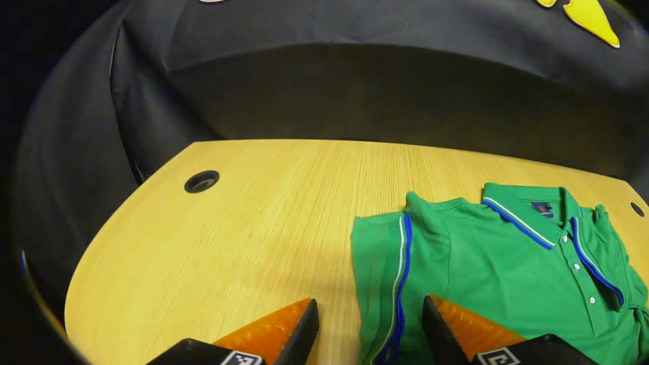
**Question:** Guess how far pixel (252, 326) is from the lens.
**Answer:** 0.102 m

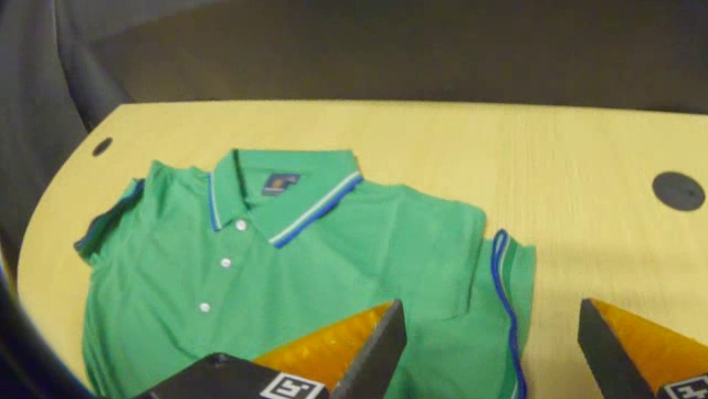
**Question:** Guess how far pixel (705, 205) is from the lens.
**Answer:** 0.195 m

